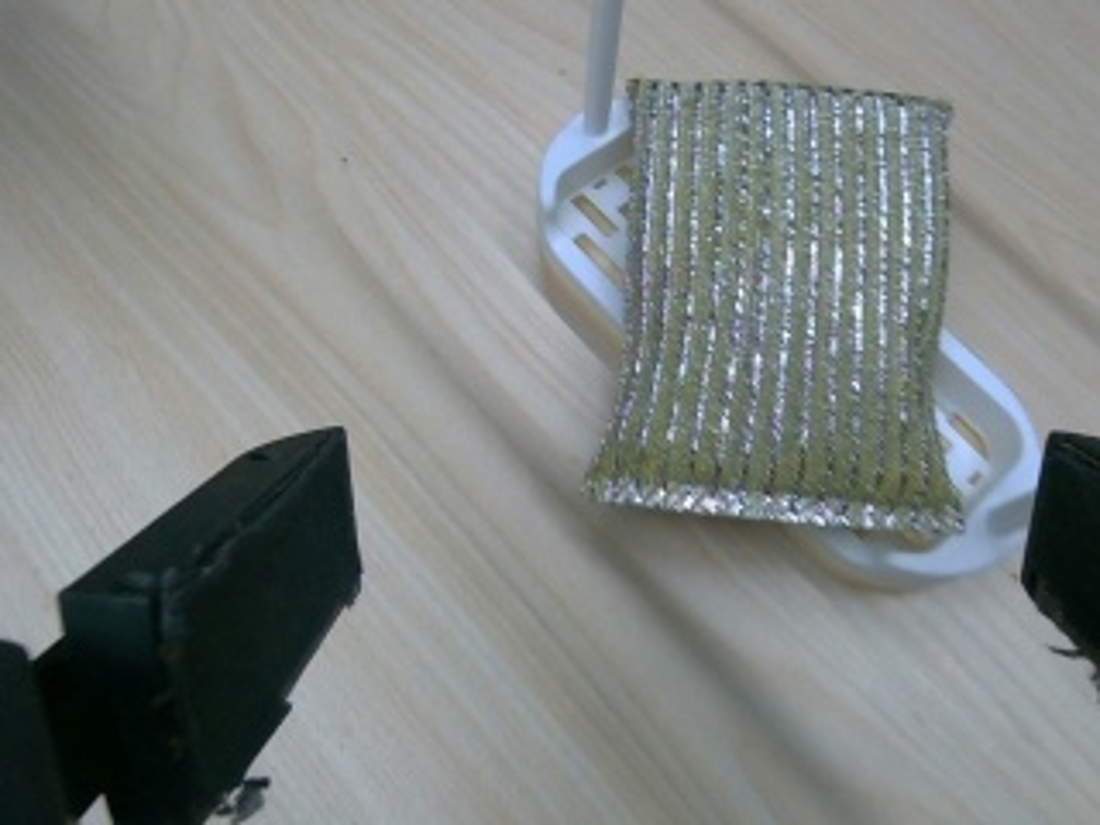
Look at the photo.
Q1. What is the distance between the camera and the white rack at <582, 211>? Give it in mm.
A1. About 227 millimetres from the camera.

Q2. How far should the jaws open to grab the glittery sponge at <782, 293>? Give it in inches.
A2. 3.2 inches, roughly.

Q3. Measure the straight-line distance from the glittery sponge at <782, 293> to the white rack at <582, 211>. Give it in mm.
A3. Estimated: 70 millimetres.

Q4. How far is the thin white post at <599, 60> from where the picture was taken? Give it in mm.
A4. 197 millimetres or so.

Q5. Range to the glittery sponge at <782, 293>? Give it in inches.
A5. Roughly 7.7 inches.

